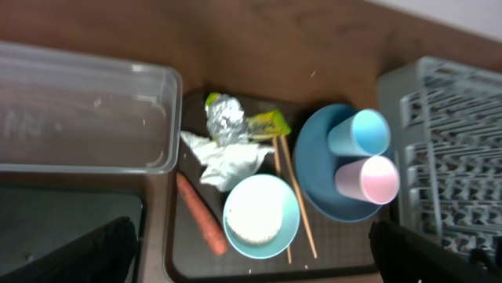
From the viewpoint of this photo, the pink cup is 40.8 cm away.
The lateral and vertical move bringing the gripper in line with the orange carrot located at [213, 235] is 5.6 cm left and 20.7 cm down.
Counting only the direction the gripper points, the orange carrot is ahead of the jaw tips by 19.7 cm.
